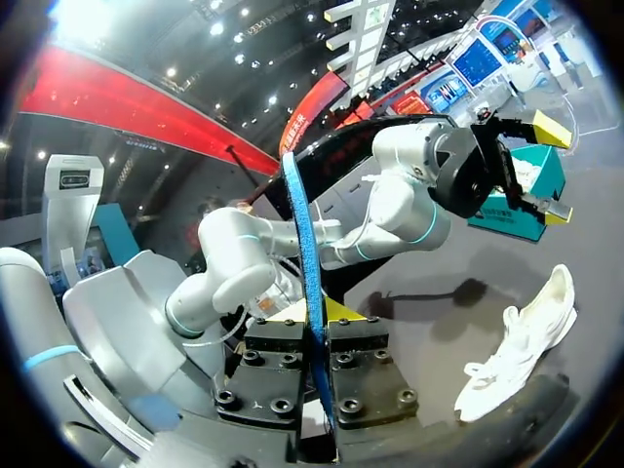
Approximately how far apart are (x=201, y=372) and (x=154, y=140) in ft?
19.987

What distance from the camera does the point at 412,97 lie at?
5.837 meters

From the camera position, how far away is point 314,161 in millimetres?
2636

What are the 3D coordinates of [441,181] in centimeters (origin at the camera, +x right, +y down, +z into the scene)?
(13.7, -4.7, 19.0)

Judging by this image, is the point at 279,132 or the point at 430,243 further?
the point at 279,132

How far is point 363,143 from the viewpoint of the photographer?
8.320ft

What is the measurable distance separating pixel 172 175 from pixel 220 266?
22.326 feet

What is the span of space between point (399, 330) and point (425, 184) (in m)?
0.433

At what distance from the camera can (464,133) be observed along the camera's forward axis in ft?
0.605

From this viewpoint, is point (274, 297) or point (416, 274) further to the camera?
point (274, 297)

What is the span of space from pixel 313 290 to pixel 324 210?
251.3 cm

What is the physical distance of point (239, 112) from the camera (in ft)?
17.580

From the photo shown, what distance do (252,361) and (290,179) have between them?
0.302 feet

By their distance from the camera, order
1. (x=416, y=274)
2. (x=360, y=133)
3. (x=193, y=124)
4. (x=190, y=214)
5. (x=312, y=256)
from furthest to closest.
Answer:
(x=190, y=214)
(x=193, y=124)
(x=360, y=133)
(x=416, y=274)
(x=312, y=256)

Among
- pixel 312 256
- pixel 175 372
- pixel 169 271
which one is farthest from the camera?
pixel 169 271

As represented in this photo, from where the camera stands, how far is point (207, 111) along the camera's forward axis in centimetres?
454.3

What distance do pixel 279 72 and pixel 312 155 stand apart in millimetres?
4534

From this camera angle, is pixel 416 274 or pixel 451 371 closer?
pixel 451 371

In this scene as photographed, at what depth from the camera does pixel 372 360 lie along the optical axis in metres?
0.069

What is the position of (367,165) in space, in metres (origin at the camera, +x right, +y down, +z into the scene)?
(0.671, -0.760, 2.496)

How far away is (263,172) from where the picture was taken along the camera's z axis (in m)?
6.998

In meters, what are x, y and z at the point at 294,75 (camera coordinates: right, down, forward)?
(-0.628, -4.841, 5.417)

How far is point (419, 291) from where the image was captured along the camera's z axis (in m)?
0.599
